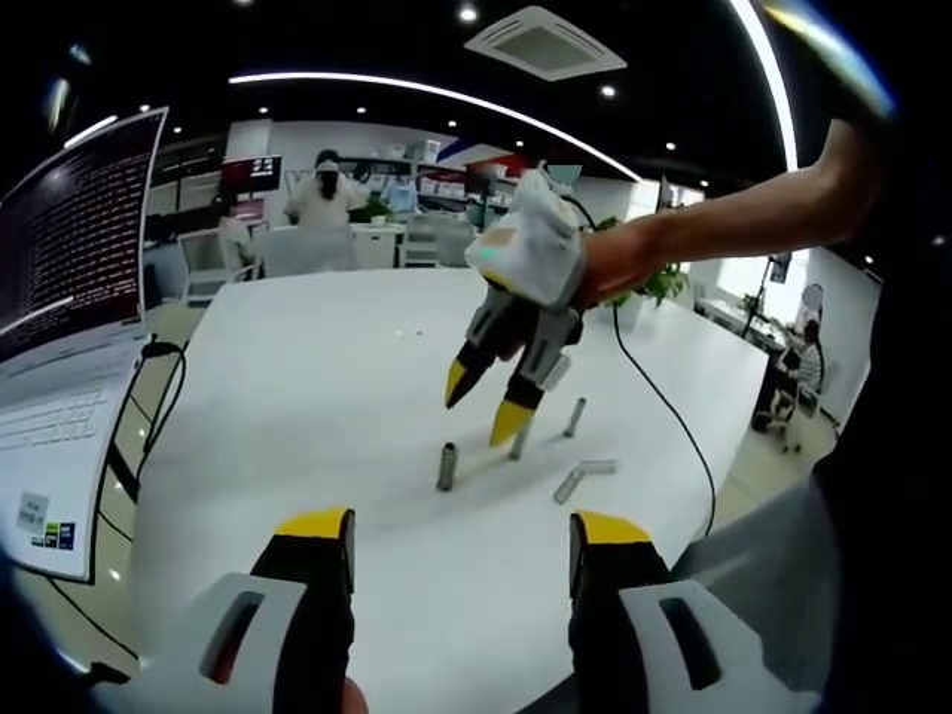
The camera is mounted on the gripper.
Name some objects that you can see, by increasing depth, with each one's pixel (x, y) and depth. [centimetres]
- small metal cylinder: [449, 454]; 28.0 cm
- small metal cylinder: [564, 491]; 31.7 cm
- small metal cylinder: [589, 466]; 34.9 cm
- green potted plant: [670, 281]; 77.2 cm
- gray office chair: [293, 250]; 108.2 cm
- black computer monitor: [252, 174]; 209.5 cm
- gray office chair: [457, 235]; 269.7 cm
- gray office chair: [418, 249]; 287.6 cm
- green potted plant: [375, 206]; 326.3 cm

